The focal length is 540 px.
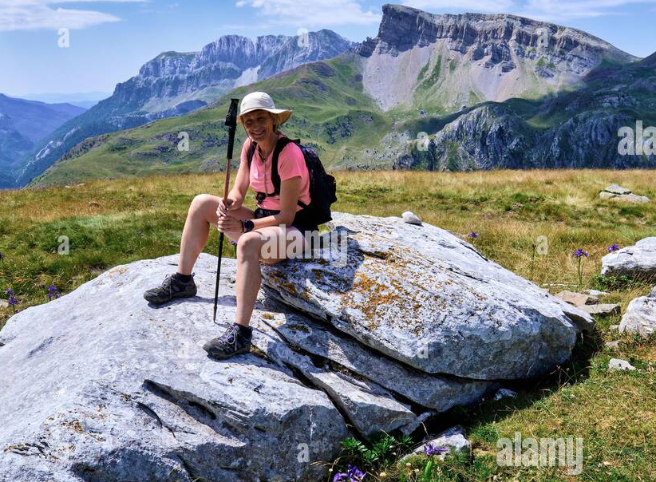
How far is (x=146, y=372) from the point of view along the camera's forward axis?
21.0 ft

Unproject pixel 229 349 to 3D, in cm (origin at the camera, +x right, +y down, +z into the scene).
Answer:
(-132, 144, 703)

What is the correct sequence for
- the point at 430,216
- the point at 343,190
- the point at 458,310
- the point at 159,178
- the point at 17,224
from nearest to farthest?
the point at 458,310
the point at 17,224
the point at 430,216
the point at 343,190
the point at 159,178

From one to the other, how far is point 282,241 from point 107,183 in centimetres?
2749

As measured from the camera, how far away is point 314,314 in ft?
26.4

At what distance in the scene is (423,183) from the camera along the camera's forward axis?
29311 mm

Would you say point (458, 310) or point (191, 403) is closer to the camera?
point (191, 403)

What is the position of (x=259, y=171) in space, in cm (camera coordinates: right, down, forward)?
(-103, -103, 813)

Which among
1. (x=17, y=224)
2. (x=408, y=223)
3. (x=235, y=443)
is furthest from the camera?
(x=17, y=224)

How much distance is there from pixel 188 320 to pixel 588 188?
2469 centimetres

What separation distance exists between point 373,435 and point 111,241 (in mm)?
12830

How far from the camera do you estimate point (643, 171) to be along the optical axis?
105 ft

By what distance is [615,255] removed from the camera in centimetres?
1291

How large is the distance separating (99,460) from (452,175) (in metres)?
29.2

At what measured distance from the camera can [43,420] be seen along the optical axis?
550 cm

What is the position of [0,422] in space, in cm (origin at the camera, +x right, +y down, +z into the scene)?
(-378, 209, 590)

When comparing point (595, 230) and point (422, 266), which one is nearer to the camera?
point (422, 266)

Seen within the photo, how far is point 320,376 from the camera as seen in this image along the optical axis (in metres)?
7.38

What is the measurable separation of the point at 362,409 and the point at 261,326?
1935mm

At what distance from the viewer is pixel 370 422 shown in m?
7.14

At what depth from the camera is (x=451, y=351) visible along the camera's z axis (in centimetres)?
772

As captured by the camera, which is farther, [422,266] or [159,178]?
[159,178]

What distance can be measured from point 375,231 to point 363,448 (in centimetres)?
432
